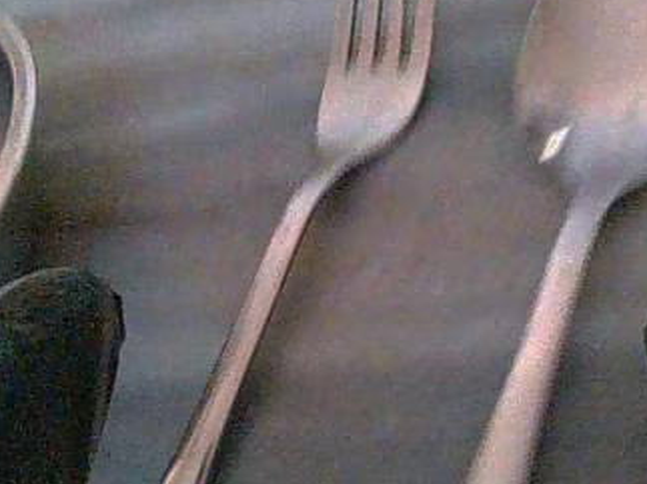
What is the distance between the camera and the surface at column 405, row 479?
The depth at the surface at column 405, row 479 is 4.2 in.
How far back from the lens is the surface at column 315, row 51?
From the viewpoint of this photo, the surface at column 315, row 51 is 6.7 in away.
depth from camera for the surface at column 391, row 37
The camera is separated from the surface at column 391, row 37 by 6.4 in.
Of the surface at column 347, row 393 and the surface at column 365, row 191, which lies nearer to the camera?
In the depth comparison of the surface at column 347, row 393 and the surface at column 365, row 191, the closer one is the surface at column 347, row 393.
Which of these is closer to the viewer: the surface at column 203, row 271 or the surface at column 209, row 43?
Between the surface at column 203, row 271 and the surface at column 209, row 43, the lens is nearest to the surface at column 203, row 271.
